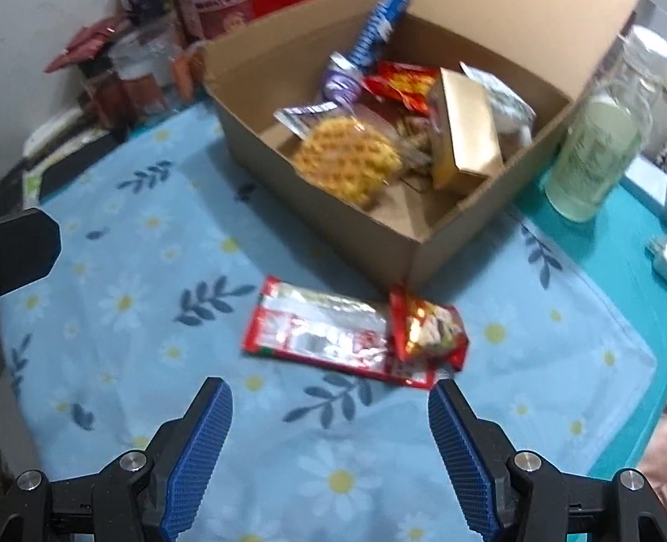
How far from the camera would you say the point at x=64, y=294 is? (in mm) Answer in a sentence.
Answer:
Seen from the camera, the point at x=64, y=294 lies at a depth of 297 millimeters.
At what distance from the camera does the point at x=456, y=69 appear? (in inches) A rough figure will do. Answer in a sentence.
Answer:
From where the picture was taken, the point at x=456, y=69 is about 14 inches away.
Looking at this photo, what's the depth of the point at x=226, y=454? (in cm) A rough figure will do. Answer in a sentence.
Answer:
Along the camera's viewing axis, the point at x=226, y=454 is 23 centimeters out.
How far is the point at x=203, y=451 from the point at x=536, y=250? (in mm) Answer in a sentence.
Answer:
The direct distance between the point at x=203, y=451 and the point at x=536, y=250 works out to 304 millimeters.
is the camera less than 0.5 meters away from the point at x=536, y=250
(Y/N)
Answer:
Y
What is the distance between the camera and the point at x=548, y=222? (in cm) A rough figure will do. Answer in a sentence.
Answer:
The point at x=548, y=222 is at a depth of 32 centimeters.
